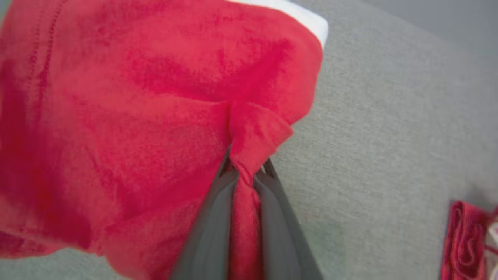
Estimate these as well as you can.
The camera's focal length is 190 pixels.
Prompt: What distance is the garment at (x=136, y=117) from the camera at? A rough figure will do. Don't use digits.
Response: five inches

Prompt: is the point at (x=69, y=270) closer than 3.1 inches to the camera
(Y/N)
Response: N

Prompt: does the point at (x=382, y=118) sit further than 10 inches away from the lens
(Y/N)
Response: N

Prompt: Tell me how far into the scene the point at (x=421, y=201) sits, measured from the camera. A rough figure will do. Don't use digits.
Response: five inches

Prompt: Give me the depth of the point at (x=441, y=149). A rough figure will do. Don't use digits.
Response: six inches

Prompt: From this vantage point, how far off is the point at (x=281, y=164)? A rough figure will do. Don't use digits.
Response: five inches

Prompt: Is distance camera to the point at (x=127, y=159) smaller than 4 inches? (Y/N)
Response: N

